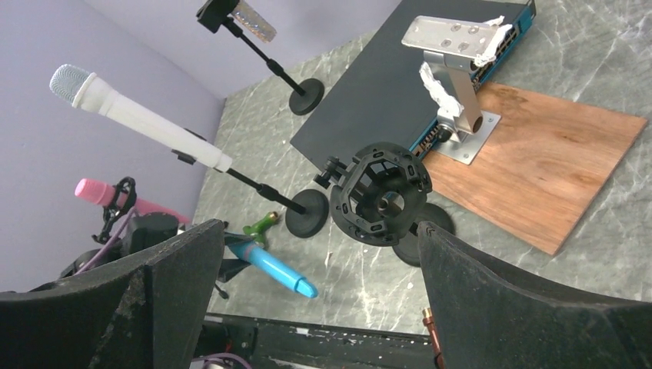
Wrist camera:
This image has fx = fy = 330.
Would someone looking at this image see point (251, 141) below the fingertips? No.
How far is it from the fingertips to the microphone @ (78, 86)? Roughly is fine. About 41 centimeters.
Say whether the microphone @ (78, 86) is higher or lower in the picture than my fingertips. Higher.
